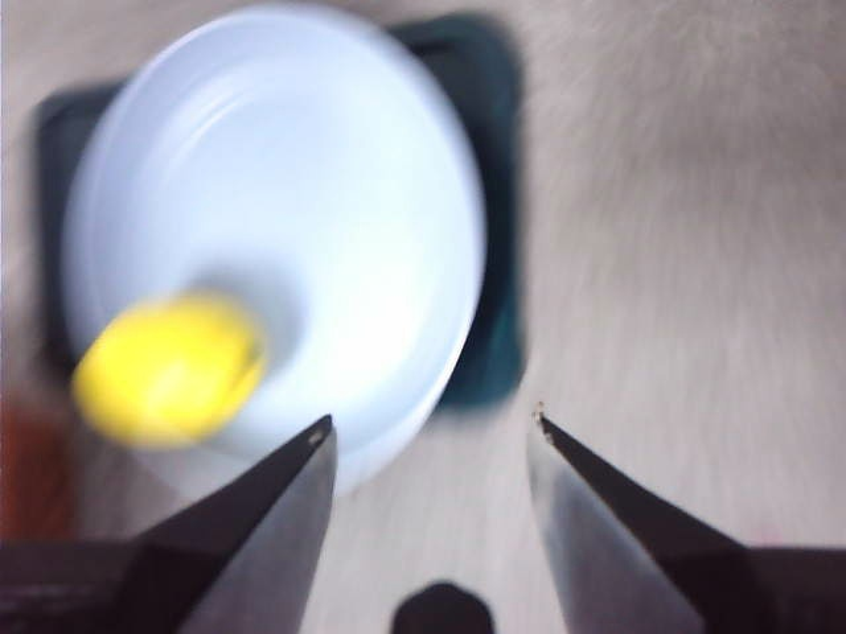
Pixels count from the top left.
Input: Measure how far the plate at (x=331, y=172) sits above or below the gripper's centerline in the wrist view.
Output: 3.8cm up
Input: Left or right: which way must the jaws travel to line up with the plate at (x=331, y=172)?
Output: left
